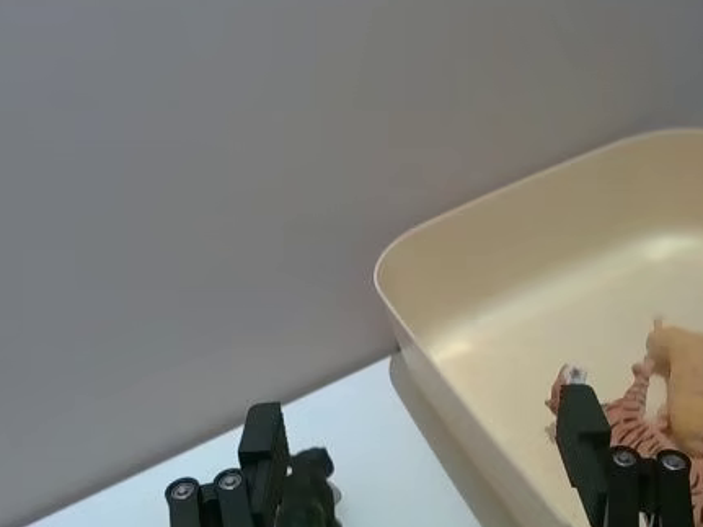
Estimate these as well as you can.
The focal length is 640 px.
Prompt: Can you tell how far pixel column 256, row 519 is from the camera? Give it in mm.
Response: 149 mm

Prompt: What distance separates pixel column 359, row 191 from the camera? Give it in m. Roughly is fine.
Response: 0.37 m

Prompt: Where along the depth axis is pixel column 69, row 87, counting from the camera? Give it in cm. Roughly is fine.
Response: 30 cm

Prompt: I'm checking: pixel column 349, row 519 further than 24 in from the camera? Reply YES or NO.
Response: NO

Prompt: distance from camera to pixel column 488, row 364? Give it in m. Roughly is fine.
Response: 0.36 m

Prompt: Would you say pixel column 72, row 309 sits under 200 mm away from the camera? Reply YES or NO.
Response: NO

